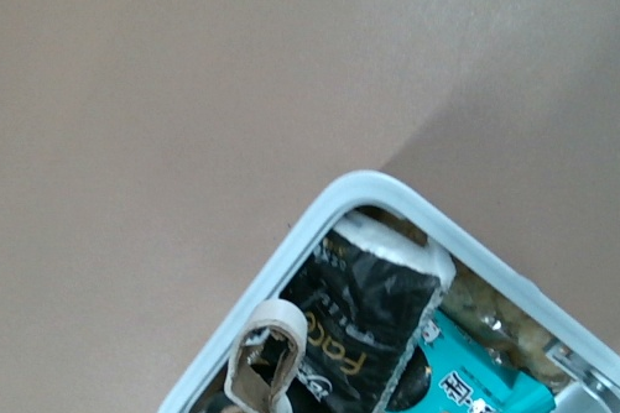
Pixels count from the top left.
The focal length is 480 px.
Compared with the black packet at (365,329), the teal packet at (472,403) sits to the right in the photo.
Vertical direction of the teal packet at (472,403) from the black packet at (365,329) in the frame: down
